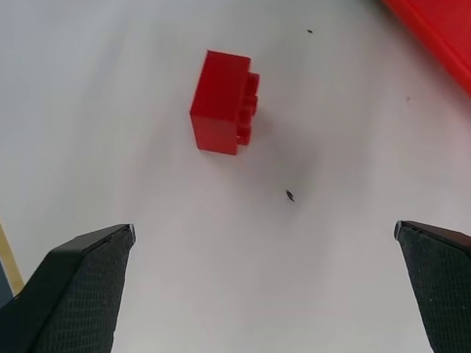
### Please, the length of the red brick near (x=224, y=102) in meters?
about 0.044 m

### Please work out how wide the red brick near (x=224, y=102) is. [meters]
about 0.026 m

